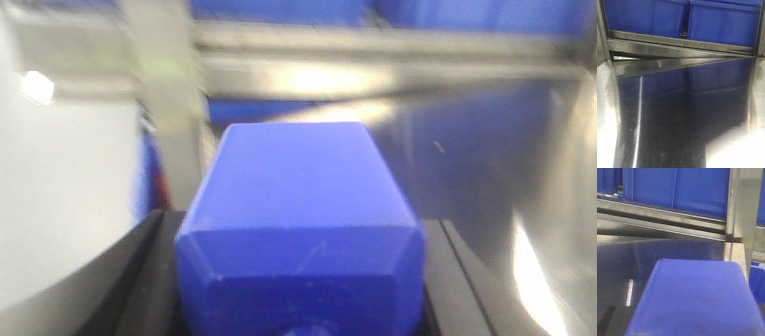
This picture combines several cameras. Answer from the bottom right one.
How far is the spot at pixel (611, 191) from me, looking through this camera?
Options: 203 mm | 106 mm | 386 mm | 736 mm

736 mm

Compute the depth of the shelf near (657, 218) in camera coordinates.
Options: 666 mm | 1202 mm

666 mm

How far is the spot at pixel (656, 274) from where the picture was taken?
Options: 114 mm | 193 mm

114 mm

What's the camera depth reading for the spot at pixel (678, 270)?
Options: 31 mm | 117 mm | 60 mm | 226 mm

117 mm

